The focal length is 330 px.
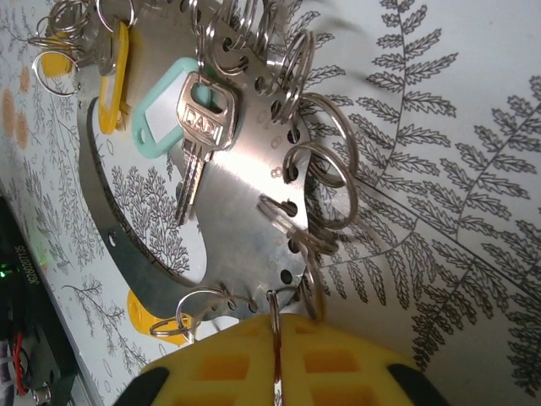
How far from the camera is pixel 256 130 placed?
0.096 m

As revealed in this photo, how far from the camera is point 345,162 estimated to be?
0.082 m

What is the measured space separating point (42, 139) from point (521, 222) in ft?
0.876

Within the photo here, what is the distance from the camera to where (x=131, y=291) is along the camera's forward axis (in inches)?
6.06

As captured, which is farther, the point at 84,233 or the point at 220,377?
the point at 84,233

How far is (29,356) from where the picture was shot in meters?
0.246

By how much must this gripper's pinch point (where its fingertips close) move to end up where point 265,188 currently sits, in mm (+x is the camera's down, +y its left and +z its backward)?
(-40, 4, -4)

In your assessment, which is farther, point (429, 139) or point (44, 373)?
point (44, 373)

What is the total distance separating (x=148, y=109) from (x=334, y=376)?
111mm

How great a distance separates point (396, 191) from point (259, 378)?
1.91 inches

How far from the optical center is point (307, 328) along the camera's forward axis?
3.16 inches

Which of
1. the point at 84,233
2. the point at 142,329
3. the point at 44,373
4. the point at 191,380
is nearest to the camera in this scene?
the point at 191,380

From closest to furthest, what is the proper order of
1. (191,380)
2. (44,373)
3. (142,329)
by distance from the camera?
(191,380), (142,329), (44,373)

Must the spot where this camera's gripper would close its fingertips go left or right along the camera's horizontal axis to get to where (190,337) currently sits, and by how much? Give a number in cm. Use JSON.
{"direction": "left", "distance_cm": 3.3}

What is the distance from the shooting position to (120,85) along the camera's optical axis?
14.2 cm

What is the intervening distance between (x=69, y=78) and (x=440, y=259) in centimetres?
21.1

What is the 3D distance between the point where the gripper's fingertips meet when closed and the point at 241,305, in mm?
18

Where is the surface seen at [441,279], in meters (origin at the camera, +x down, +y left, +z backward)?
(0.016, -0.036, -0.070)

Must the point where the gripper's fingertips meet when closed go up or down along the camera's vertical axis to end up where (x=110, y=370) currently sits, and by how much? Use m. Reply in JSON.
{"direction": "down", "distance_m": 0.056}

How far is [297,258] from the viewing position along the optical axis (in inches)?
3.64

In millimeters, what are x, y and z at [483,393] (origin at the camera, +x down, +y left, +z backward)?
(39, -43, -66)

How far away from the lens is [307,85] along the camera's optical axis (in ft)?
0.289

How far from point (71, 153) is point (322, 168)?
172 mm

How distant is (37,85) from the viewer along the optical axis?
22.5 cm

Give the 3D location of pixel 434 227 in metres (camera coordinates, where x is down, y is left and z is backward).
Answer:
(0.005, -0.034, -0.070)

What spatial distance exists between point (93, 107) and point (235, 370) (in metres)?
0.157

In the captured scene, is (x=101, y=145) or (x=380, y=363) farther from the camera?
(x=101, y=145)
